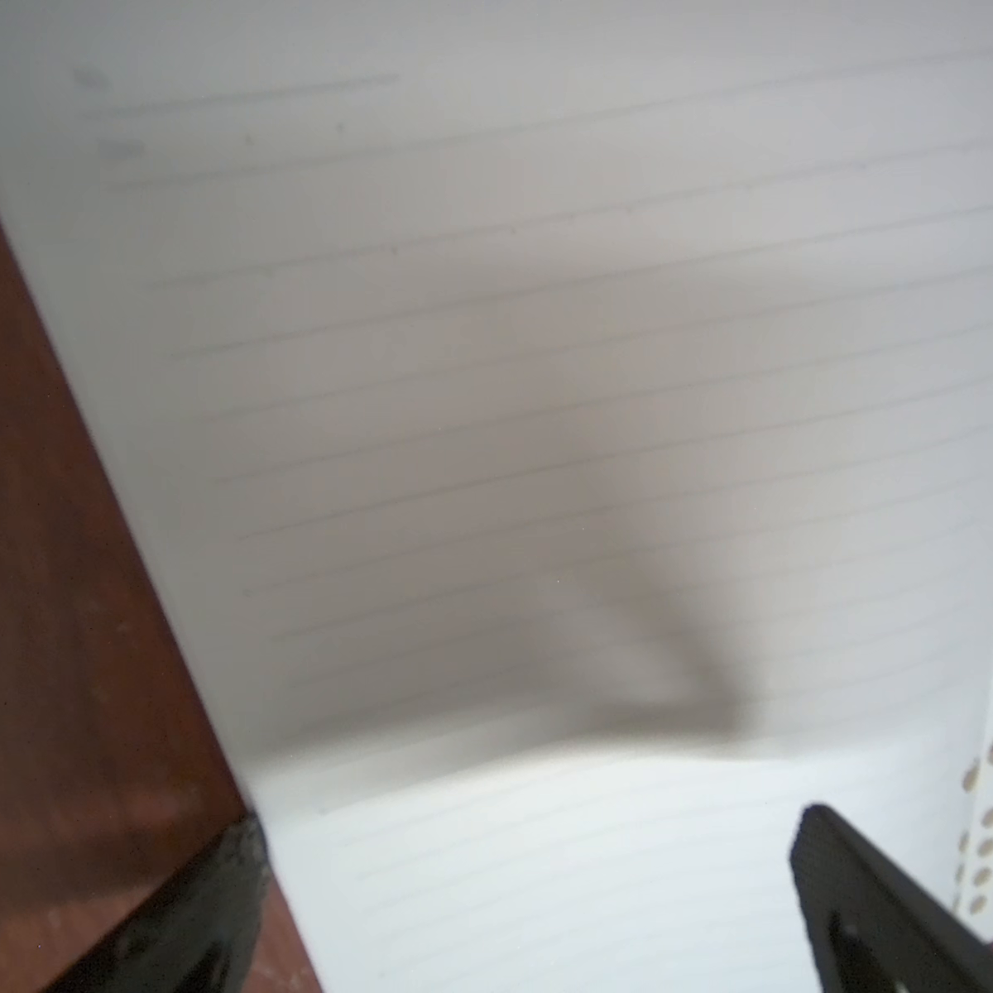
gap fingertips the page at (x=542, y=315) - 7.7 cm
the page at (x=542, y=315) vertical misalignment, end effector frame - up by 7.5 cm
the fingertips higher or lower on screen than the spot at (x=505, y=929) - higher
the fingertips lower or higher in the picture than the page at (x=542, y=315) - lower
